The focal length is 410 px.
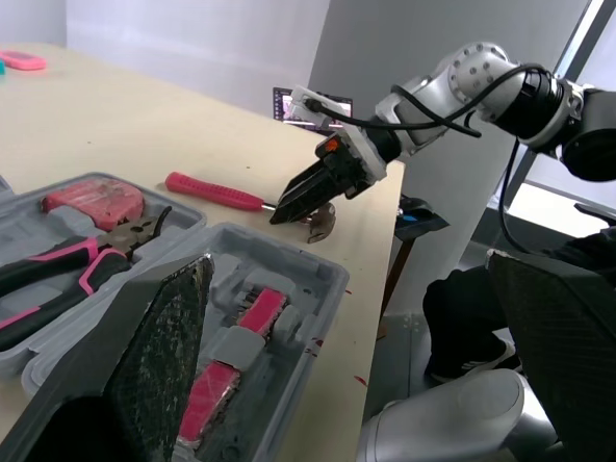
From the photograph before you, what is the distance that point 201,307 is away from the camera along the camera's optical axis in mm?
96

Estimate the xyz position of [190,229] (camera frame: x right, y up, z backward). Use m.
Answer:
(-0.088, 0.001, -0.310)

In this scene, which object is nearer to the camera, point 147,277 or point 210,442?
point 147,277

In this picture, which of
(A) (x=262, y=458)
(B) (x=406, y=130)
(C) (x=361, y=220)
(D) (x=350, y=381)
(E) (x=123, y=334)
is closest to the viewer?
(E) (x=123, y=334)

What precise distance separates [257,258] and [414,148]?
0.582ft

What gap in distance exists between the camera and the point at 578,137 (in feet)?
1.097

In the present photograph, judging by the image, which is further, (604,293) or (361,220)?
(361,220)

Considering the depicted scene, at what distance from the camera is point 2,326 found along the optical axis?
0.197m

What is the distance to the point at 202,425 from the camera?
0.589 ft

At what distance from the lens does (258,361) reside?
22.5cm

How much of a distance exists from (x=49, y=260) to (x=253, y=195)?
225mm

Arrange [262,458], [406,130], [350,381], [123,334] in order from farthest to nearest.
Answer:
[406,130] > [350,381] > [262,458] > [123,334]

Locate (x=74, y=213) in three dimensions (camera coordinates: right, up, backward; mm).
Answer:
(-167, 12, -295)

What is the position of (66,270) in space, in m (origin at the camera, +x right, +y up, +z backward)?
(-0.147, -0.024, -0.251)

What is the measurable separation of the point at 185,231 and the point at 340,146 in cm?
15.7

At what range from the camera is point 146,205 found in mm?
339

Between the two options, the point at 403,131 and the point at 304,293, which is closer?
the point at 304,293

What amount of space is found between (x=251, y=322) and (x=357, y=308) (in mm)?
98

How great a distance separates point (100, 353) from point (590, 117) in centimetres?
39.4

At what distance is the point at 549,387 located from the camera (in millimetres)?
77

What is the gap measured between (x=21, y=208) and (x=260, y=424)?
9.02 inches

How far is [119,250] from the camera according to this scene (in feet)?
0.892

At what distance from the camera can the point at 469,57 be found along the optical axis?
34.3cm
